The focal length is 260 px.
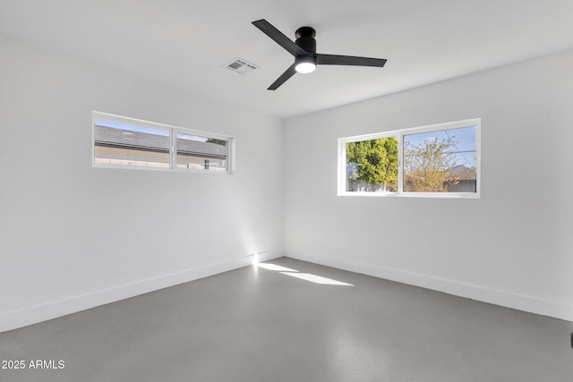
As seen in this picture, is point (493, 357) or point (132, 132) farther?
point (132, 132)

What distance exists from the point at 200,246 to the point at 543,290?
13.1 ft

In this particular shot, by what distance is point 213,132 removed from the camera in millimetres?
3965

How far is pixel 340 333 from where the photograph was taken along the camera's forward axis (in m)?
2.30

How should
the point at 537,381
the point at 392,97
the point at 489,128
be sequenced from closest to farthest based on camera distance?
1. the point at 537,381
2. the point at 489,128
3. the point at 392,97

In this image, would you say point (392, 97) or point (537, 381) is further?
point (392, 97)

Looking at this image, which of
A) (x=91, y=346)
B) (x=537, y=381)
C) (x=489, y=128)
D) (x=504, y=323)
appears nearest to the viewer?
(x=537, y=381)

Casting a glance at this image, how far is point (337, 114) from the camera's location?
4.32 metres

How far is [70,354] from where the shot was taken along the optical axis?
6.53 ft

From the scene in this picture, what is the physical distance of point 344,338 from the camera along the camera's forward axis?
7.27ft

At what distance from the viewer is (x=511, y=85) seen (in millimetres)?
2838

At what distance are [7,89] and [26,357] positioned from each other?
2.26m

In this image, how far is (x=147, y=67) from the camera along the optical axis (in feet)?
9.61

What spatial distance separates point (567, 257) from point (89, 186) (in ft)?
16.0

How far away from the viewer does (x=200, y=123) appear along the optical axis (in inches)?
149

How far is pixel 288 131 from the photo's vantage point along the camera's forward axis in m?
5.02

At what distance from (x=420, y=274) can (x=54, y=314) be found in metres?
4.10

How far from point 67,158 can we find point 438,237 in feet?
14.0

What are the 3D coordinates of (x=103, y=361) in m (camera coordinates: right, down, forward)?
(-1.32, 1.24, 1.91)

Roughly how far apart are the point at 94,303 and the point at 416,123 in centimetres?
437

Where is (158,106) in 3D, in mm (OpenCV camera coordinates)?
(-1629, -1078, 3352)

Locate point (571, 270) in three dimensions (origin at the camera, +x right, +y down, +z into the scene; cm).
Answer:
(275, 77, 255)

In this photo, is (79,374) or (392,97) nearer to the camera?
(79,374)
